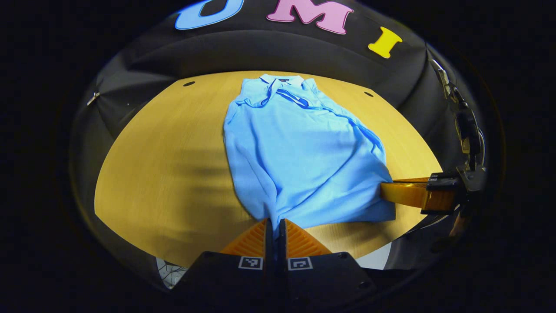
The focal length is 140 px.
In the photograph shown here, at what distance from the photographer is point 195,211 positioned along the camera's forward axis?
0.463 ft

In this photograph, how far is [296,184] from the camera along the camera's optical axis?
0.179 m

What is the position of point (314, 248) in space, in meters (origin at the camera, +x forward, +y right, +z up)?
(0.079, 0.027, -0.074)

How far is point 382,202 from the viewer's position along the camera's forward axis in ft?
0.535

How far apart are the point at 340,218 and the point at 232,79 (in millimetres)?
571

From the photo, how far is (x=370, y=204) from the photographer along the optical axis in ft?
0.533

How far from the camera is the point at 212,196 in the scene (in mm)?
158

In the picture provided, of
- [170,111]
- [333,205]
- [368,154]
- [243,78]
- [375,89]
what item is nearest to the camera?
[333,205]

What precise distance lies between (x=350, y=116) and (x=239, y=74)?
48.0cm

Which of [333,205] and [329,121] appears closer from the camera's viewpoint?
[333,205]

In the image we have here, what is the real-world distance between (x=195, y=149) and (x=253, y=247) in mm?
193

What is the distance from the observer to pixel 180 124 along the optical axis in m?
0.243

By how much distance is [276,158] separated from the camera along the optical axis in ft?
0.668

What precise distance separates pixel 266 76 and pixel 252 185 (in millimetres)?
467

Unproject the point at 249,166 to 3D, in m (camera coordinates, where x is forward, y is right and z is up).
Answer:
(0.189, -0.038, -0.012)

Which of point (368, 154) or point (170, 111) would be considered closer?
point (368, 154)

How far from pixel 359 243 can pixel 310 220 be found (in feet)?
0.288

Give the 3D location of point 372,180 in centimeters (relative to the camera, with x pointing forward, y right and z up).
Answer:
(18.4, 15.4, -3.9)

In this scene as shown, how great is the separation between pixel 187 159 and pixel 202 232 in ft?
0.421

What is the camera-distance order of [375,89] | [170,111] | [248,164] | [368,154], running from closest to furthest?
[248,164] → [368,154] → [170,111] → [375,89]

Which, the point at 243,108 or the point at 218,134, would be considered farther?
the point at 243,108

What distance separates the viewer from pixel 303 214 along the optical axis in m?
0.151

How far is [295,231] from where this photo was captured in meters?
0.109
